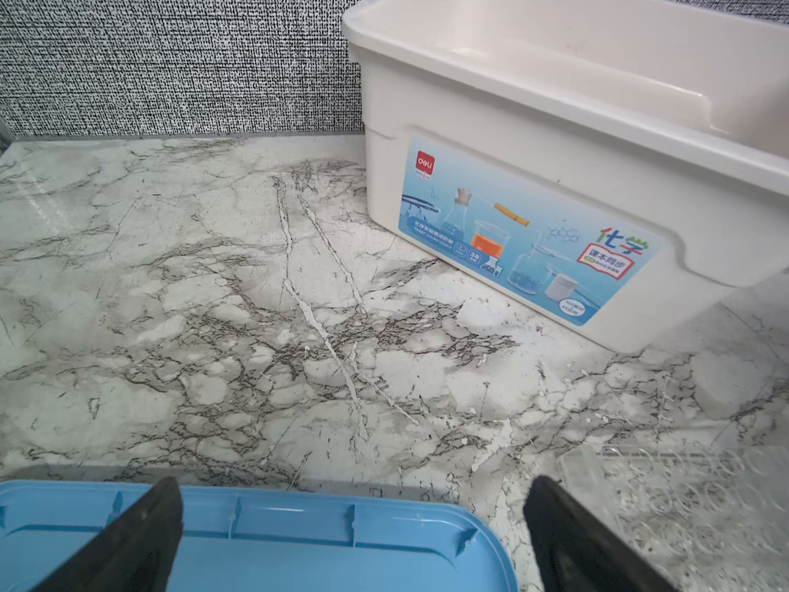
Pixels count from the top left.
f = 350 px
The blue lid at column 215, row 550 closer than 80 mm to the fingertips? Return a boolean.
Answer:
false
